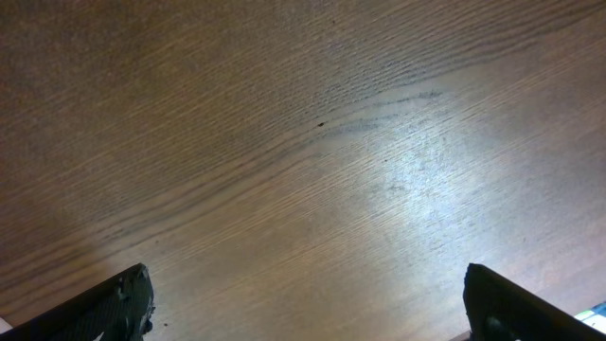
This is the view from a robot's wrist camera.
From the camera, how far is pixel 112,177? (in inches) 7.7
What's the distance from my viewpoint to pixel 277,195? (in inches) 8.9
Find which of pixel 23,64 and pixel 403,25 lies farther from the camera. pixel 403,25
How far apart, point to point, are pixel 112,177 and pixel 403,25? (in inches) 8.2
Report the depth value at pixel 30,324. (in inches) 2.4
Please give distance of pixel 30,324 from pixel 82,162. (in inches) 6.0
